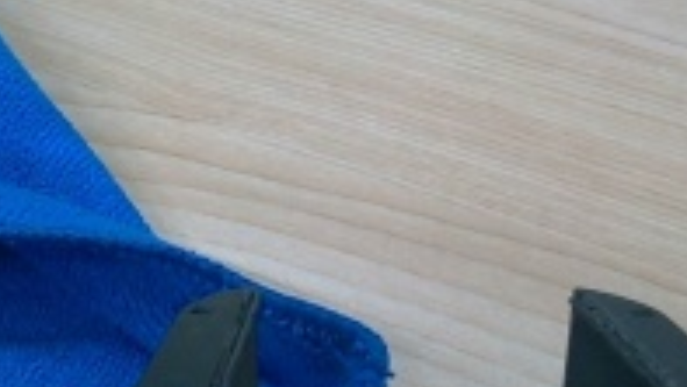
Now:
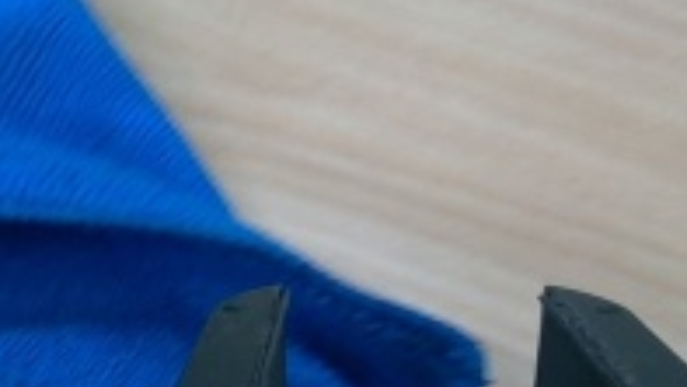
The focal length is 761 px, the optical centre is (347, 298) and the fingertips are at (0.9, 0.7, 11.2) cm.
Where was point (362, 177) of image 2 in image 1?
[277, 196]
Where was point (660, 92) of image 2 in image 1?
[560, 101]
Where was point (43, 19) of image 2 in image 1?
out of view
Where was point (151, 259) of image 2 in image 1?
[72, 276]
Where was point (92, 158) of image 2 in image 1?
[15, 187]
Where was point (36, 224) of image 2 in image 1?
out of view
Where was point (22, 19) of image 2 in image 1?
out of view
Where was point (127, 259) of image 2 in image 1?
[48, 277]
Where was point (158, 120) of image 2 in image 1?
[79, 151]
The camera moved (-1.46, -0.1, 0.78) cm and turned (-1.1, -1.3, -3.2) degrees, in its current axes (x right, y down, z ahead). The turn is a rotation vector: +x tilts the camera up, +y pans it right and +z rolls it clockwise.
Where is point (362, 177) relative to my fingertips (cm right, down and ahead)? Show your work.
Same point in image 1: (277, 196)
Lens distortion: small
With the camera's turn undone = (277, 196) rotated by (1.1, 1.3, 3.2) degrees = (300, 178)
Parallax in x = 300 − 362 = -62 px
Pixels from centre = 300 − 347 = -47 px
Depth = (focal length × move right − pixels from centre × move ahead) / parallax = (761 × (-1.46) − (-47) × 0.78) / (-62) = (-1111.06 − (-36.66)) / (-62) = -1074.4 / (-62) = 17.3 cm
Right of the camera = (x − centre x) × depth / focal length = (362 − 347) × 17.3 / 761 = 0.3 cm
Down from the camera = (y − centre y) × depth / focal length = (177 − 298) × 17.3 / 761 = -2.8 cm
From the fingertips = (right, down, depth) − fingertips = (0.3, -2.8, 17.3) − (0.9, 0.7, 11.2) = (-0.6, -3.5, 6.1) cm
Between the fingers? no
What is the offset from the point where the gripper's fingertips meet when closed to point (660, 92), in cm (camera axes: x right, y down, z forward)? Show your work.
Same point in image 1: (560, 101)
Lens distortion: small
With the camera's turn undone = (560, 101) rotated by (1.1, 1.3, 3.2) degrees = (591, 97)
Parallax in x = 591 − 660 = -69 px
Pixels from centre = 591 − 347 = 244 px
Depth = (focal length × move right − pixels from centre × move ahead) / parallax = (761 × (-1.46) − 244 × 0.78) / (-69) = (-1111.06 − 190.32) / (-69) = -1301.38 / (-69) = 18.9 cm
Right of the camera = (x − centre x) × depth / focal length = (660 − 347) × 18.9 / 761 = 7.8 cm
Down from the camera = (y − centre y) × depth / focal length = (92 − 298) × 18.9 / 761 = -5.1 cm
From the fingertips = (right, down, depth) − fingertips = (7.8, -5.1, 18.9) − (0.9, 0.7, 11.2) = (6.9, -5.8, 7.7) cm
Between the fingers? no
